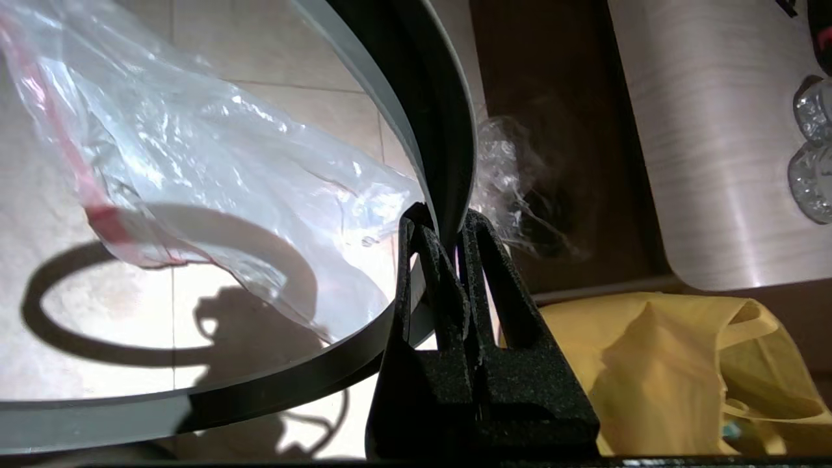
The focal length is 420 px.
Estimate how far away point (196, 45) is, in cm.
62.9
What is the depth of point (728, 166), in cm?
38.4
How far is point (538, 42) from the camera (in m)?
0.895
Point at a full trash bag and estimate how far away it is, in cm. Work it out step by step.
Location: (228, 182)
Edges: (128, 263), (233, 85)
Size in pixels = sqrt((233 - 128)^2 + (263 - 85)^2) = 207 px
True size: about 21.1 cm
Depth = focal length * true size / size in pixels = 420 * 21.1 / 207 = 42.8 cm
